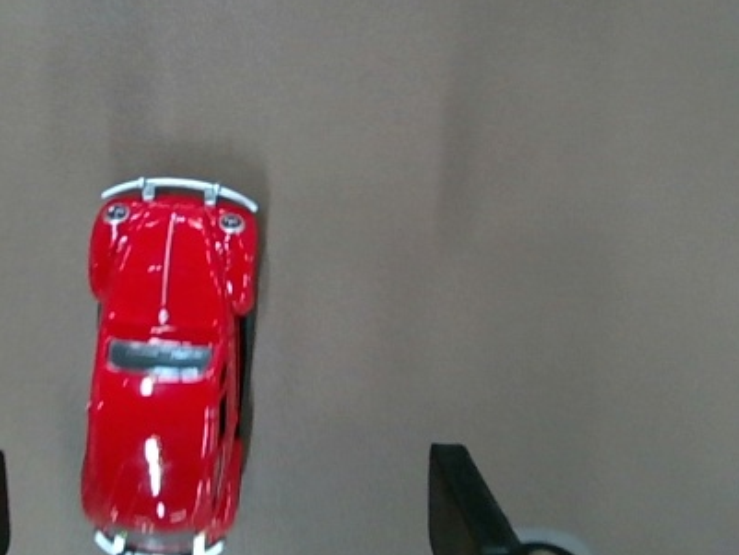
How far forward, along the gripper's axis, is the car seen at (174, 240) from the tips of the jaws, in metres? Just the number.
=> 0.021
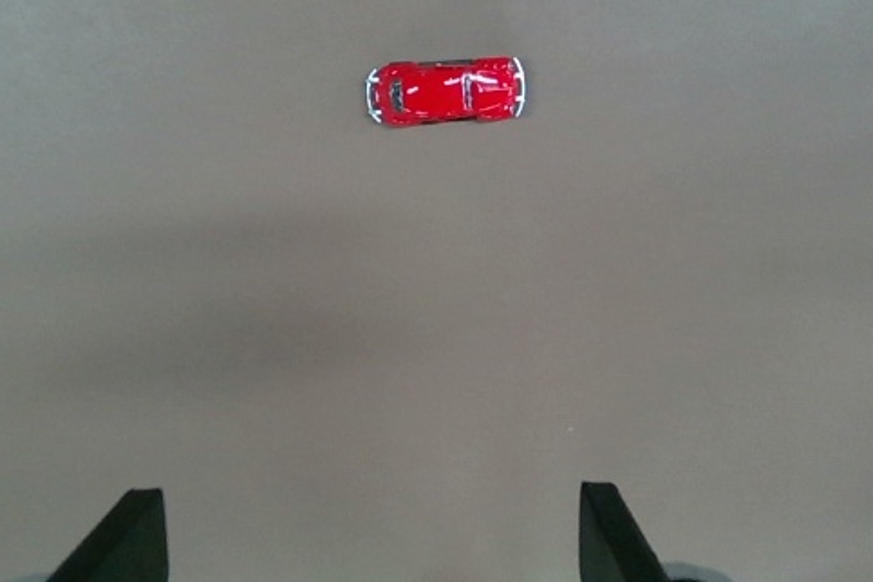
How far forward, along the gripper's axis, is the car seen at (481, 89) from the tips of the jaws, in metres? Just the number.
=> 0.366
